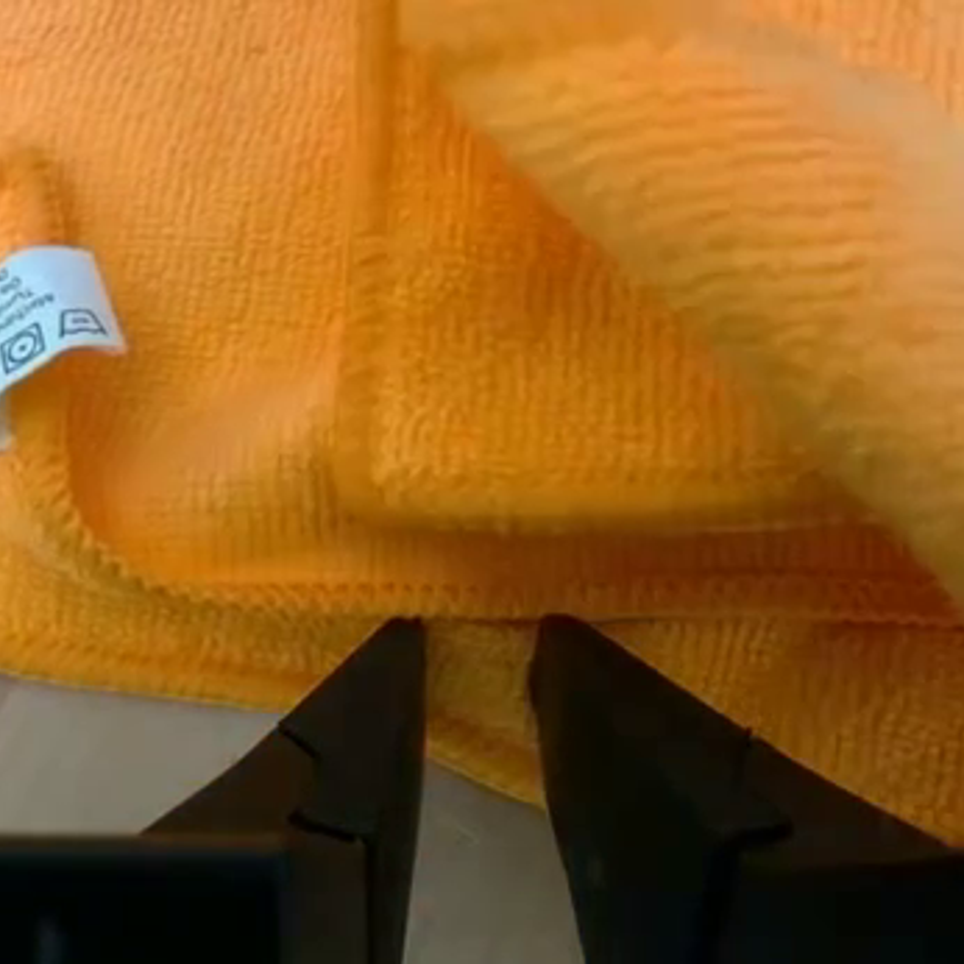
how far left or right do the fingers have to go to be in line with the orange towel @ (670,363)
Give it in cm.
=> 1.9 right
